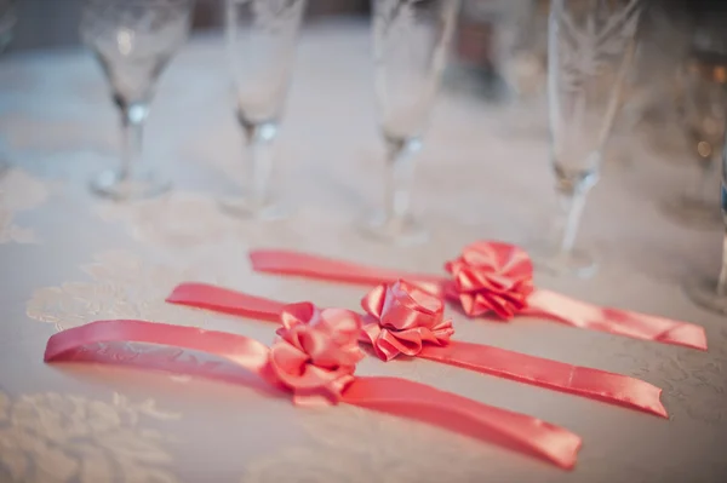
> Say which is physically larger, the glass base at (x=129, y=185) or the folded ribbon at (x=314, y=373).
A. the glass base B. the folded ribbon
B. the folded ribbon
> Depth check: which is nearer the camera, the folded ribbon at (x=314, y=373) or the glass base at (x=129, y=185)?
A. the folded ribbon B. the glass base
A. the folded ribbon
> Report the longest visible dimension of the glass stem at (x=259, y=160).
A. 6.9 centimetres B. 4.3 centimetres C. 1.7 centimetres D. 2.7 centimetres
A. 6.9 centimetres
